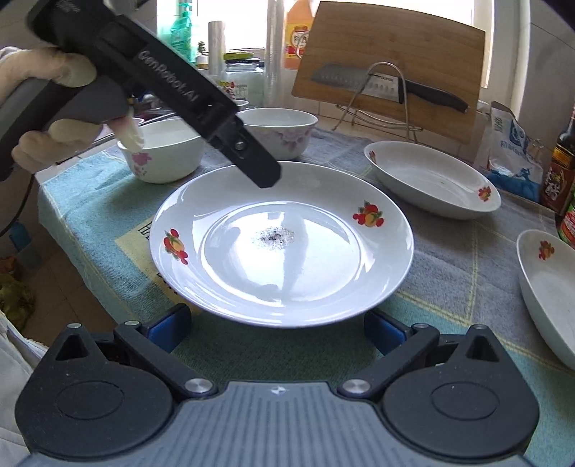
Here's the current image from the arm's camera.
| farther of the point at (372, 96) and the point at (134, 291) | the point at (372, 96) |
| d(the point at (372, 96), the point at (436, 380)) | 47.7 cm |
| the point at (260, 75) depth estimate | 53.2 cm |
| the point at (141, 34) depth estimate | 7.3 cm |
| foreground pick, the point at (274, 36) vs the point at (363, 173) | the point at (363, 173) |
